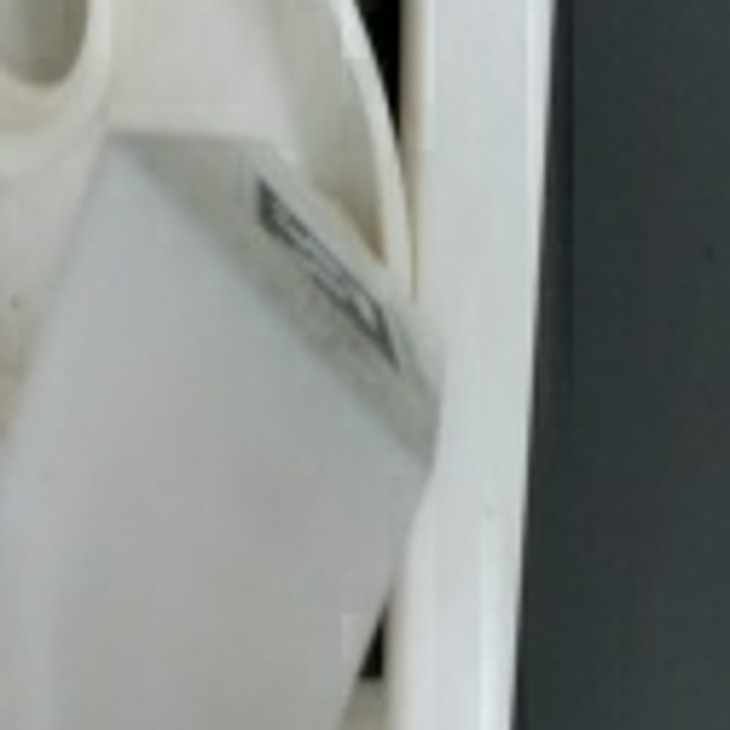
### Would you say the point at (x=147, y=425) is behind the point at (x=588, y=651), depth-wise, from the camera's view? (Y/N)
N

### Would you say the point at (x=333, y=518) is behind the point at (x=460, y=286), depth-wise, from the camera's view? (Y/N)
N

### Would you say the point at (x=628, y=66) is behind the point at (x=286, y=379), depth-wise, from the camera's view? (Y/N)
Y

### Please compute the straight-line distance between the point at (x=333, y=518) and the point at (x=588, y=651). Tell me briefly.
approx 13 centimeters

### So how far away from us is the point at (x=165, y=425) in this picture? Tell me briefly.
Somewhere near 9 centimeters.

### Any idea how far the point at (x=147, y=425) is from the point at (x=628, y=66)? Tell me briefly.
Straight line: 12 centimeters.

